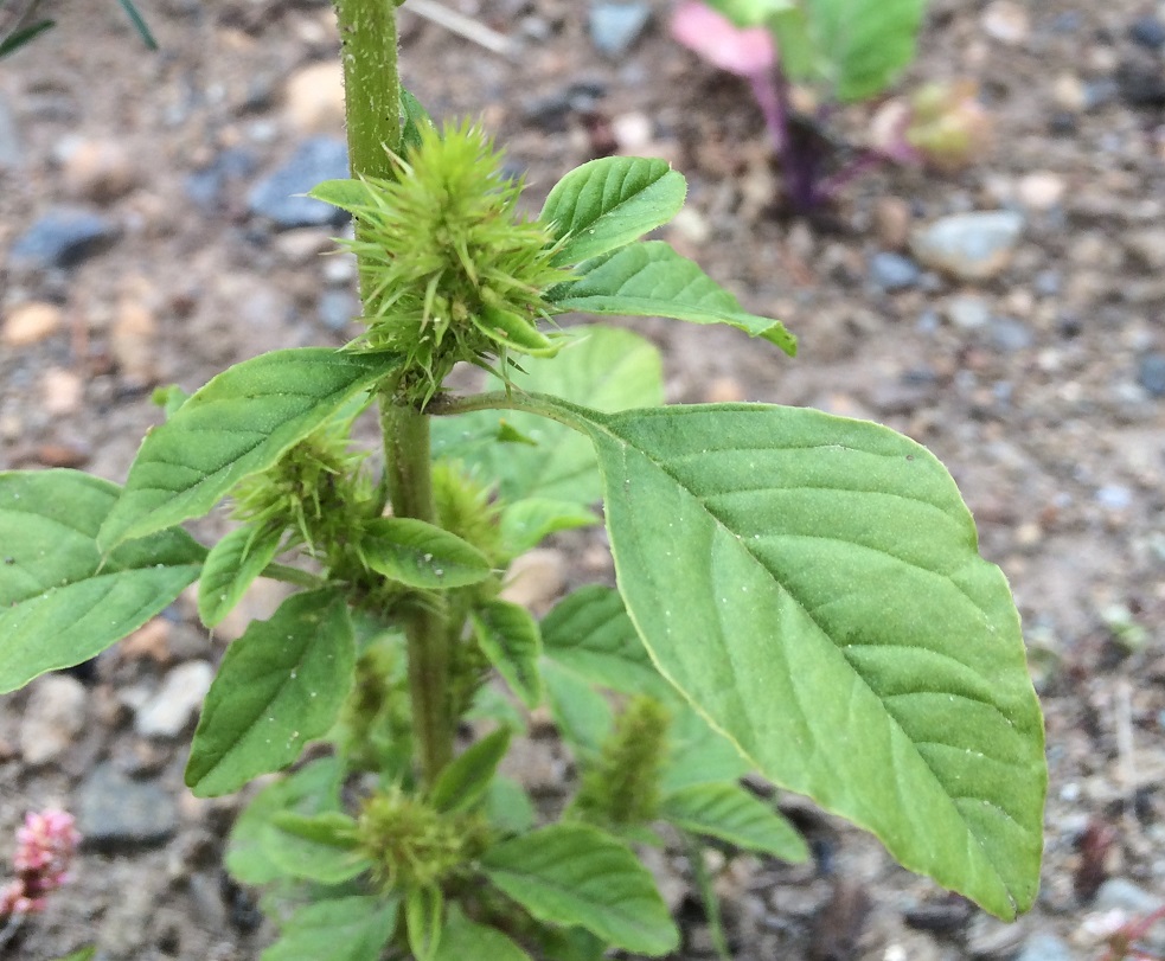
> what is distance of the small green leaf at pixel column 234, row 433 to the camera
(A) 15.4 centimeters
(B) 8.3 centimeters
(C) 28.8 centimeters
(A)
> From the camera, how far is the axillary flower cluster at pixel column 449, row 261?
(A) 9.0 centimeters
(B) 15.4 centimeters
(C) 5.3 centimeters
(B)
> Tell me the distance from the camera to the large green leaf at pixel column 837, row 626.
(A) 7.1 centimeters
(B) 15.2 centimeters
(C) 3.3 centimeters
(B)
